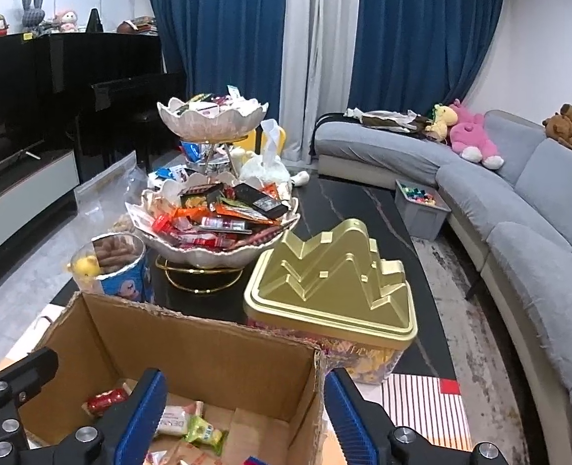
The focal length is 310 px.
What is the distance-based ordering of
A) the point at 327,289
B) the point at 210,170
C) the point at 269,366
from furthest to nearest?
the point at 210,170 > the point at 327,289 > the point at 269,366

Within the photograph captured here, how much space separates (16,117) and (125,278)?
163.2cm

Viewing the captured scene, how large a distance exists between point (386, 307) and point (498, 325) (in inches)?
45.19

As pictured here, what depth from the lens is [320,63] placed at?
7.177 feet

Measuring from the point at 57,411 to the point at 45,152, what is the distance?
1.707 metres

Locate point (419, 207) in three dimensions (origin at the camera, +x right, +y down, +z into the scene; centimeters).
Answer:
(70.2, -15.0, 152.8)

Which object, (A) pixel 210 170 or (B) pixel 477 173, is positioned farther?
(B) pixel 477 173

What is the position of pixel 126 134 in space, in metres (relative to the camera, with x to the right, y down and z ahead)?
(-0.998, -0.684, 1.772)

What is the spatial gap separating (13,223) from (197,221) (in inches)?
46.00

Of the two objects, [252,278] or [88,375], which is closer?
[88,375]

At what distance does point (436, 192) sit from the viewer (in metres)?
1.686

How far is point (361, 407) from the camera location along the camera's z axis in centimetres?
8.9

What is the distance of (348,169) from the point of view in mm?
1806

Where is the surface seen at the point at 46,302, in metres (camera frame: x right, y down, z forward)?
(-0.911, 0.230, 0.910)

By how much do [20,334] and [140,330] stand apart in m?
0.967

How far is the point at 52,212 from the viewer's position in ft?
4.109

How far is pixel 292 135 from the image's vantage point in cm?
246.0

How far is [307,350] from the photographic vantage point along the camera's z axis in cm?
23.2

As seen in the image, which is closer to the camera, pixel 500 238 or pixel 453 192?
pixel 500 238

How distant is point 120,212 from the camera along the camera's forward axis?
19.65 inches

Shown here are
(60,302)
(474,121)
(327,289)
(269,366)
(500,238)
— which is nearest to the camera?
(269,366)

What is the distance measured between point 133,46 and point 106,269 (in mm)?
2321

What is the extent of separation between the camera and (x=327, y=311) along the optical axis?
1.080 feet
